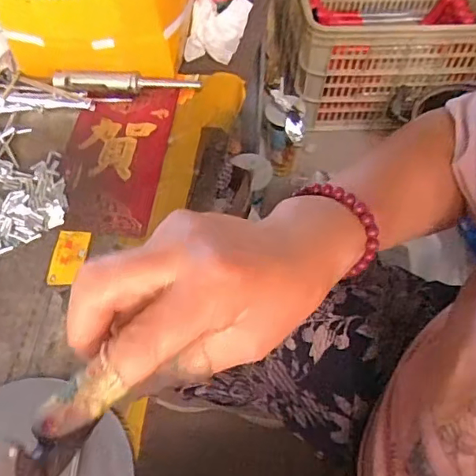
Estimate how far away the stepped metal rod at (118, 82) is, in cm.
46.2
